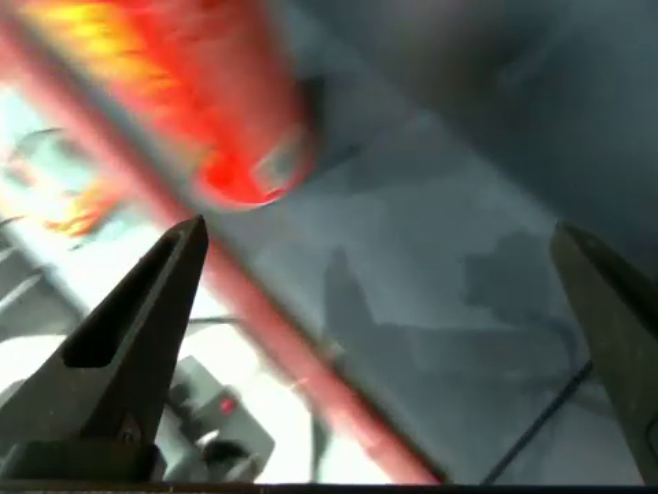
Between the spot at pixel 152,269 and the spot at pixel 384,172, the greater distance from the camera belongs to the spot at pixel 384,172.
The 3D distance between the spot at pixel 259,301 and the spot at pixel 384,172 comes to 9.4 cm.
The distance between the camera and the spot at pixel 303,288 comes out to 23.0 cm.
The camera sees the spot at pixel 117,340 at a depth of 8.7 cm.
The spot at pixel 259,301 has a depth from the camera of 23.1 cm.
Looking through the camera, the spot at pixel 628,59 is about 25.0 cm away.
